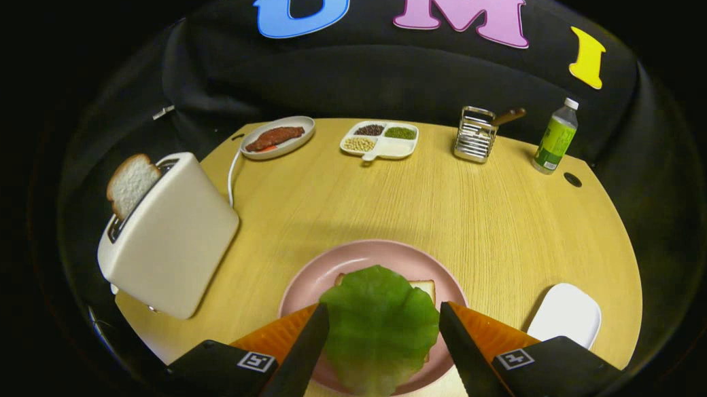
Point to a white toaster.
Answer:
[170, 241]

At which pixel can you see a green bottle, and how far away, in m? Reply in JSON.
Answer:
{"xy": [557, 139], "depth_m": 0.295}

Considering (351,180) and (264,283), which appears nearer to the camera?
(264,283)

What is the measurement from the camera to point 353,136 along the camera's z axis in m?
0.489

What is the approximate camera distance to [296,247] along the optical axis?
0.306 m

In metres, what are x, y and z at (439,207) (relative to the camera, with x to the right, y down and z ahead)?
(0.133, 0.014, 0.329)

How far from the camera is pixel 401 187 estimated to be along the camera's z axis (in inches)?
14.76

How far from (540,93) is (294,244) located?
736 millimetres

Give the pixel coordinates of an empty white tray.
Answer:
(566, 313)

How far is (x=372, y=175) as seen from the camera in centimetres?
41.0

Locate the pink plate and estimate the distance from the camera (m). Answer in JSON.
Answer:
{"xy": [368, 258], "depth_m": 0.260}

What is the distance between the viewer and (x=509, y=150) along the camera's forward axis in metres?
0.440

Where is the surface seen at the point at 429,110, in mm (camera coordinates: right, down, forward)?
(201, -290, 552)

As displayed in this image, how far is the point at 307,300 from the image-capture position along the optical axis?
0.227 metres

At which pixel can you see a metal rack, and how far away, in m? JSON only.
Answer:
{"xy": [476, 135], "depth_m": 0.374}

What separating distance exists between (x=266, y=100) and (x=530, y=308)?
878 mm

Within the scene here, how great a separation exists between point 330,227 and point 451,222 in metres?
0.180

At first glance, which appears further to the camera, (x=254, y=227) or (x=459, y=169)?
(x=459, y=169)

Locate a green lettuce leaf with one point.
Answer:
[381,326]

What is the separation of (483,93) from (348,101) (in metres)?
0.378

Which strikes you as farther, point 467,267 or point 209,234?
point 209,234

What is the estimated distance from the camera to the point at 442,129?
52.9 cm

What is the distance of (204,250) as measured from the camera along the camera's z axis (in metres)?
0.258
